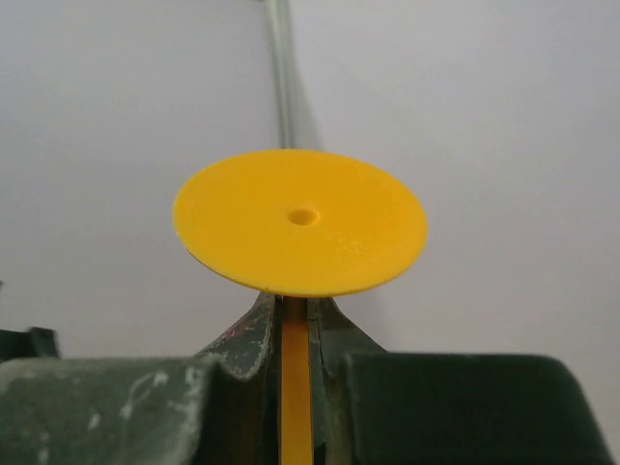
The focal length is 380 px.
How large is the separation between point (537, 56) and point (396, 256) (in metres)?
0.51

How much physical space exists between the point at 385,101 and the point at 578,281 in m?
0.41

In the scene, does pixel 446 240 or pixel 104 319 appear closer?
pixel 446 240

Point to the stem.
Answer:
[295,387]

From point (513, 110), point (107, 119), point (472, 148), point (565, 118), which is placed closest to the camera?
point (565, 118)

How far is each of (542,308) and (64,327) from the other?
78.6 centimetres

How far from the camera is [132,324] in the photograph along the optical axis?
29.49 inches

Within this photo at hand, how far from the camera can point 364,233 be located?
10.5cm

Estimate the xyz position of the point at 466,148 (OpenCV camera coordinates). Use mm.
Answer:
(234, -130, 566)

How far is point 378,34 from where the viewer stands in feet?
2.18

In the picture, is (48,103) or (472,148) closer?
(472,148)

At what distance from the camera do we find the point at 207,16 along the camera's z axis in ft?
2.61

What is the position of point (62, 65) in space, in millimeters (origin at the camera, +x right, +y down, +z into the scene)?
(-433, -298, 657)

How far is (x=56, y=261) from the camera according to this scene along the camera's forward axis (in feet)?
2.19

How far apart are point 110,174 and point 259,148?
1.055 feet

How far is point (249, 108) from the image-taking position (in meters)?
0.86

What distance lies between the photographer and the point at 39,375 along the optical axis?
3.3cm

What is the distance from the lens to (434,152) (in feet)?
2.01
